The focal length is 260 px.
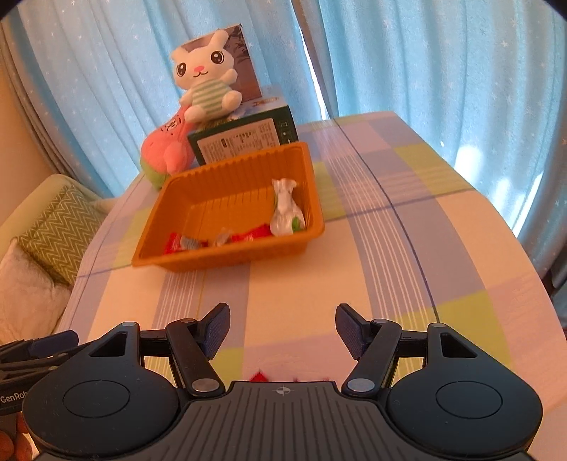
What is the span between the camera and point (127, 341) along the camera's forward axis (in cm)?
7.1

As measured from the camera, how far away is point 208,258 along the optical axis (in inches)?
13.50

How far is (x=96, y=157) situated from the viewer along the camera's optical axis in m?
1.060

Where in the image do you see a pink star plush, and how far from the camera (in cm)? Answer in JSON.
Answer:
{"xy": [166, 149], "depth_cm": 52.7}

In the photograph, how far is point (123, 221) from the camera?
55.0 centimetres

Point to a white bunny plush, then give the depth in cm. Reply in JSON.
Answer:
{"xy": [205, 88], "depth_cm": 41.9}

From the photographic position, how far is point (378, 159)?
1.528 ft

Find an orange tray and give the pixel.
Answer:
(220, 260)

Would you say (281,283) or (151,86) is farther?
(151,86)

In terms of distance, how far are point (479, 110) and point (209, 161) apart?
2.588 ft

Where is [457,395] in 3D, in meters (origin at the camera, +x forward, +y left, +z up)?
(0.046, -0.042, -0.036)

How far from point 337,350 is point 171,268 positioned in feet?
0.851

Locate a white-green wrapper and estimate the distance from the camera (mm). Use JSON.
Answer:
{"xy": [285, 212], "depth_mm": 380}

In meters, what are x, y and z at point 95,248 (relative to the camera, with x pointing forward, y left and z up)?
(0.508, 0.435, -0.008)

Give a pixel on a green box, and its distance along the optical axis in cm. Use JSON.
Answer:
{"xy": [245, 141], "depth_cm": 47.0}

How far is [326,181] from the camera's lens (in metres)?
0.454

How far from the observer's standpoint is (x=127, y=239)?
0.493m

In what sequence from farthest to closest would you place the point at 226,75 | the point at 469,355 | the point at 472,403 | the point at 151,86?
1. the point at 151,86
2. the point at 226,75
3. the point at 469,355
4. the point at 472,403

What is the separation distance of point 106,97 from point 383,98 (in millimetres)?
1039

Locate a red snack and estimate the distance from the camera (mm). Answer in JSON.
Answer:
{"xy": [258, 376], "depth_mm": 251}

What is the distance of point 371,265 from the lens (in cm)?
31.7

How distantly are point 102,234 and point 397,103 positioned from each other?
86.9cm

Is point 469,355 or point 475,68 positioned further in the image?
point 475,68
